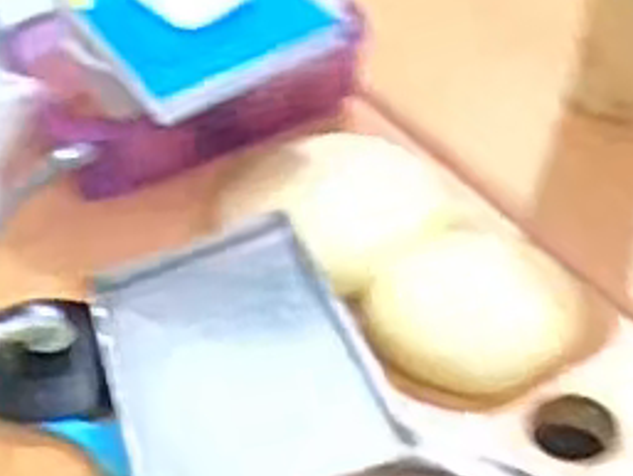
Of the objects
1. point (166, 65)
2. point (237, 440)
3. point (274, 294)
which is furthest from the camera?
point (166, 65)

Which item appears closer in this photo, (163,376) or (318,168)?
(163,376)

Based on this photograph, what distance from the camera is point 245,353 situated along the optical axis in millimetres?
728

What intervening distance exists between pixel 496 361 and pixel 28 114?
342mm

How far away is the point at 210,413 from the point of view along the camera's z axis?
0.69 meters

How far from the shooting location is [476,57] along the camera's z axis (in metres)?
1.02

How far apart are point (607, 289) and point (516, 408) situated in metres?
0.13

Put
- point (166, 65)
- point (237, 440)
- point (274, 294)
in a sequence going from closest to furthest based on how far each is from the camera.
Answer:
point (237, 440)
point (274, 294)
point (166, 65)

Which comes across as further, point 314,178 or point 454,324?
point 314,178

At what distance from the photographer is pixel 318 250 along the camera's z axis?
84.6 centimetres

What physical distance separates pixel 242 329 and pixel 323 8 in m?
0.23

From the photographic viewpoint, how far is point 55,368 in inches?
30.65

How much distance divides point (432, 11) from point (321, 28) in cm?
22.6

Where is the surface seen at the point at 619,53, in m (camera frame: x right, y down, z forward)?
(0.191, -0.117, 0.929)

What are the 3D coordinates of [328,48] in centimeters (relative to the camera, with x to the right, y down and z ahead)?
(0.6, -11.2, 83.9)

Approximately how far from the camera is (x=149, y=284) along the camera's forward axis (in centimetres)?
81.1

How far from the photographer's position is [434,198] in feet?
2.84

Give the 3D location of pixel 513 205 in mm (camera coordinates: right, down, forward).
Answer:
(123, -20, 904)

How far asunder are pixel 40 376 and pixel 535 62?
429 mm

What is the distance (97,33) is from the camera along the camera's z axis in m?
0.87

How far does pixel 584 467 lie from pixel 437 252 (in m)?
0.15

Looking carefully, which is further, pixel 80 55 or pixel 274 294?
pixel 80 55

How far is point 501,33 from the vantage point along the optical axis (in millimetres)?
1026
